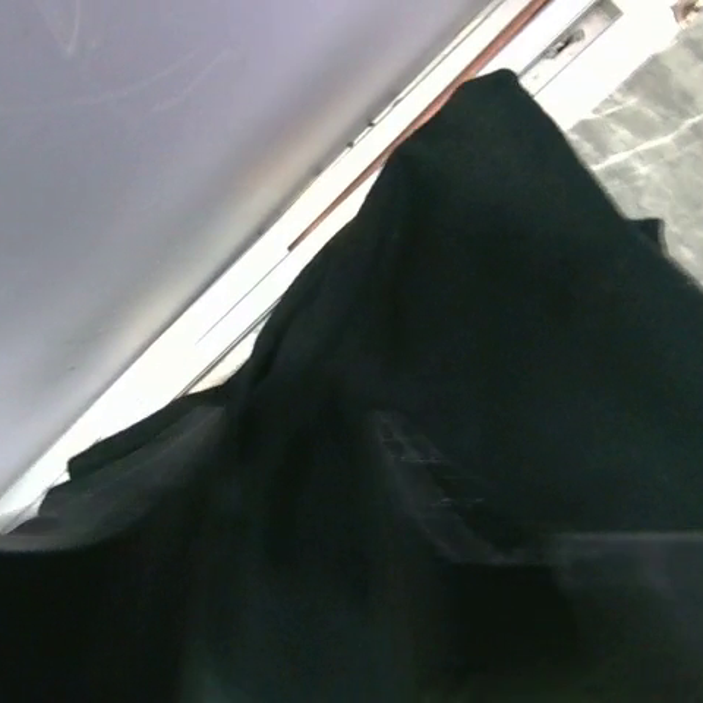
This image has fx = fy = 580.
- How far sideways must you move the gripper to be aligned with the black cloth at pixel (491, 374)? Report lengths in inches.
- Right 2.2 inches.
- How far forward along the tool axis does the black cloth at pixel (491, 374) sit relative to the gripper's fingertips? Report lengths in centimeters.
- About 2.5 centimeters.
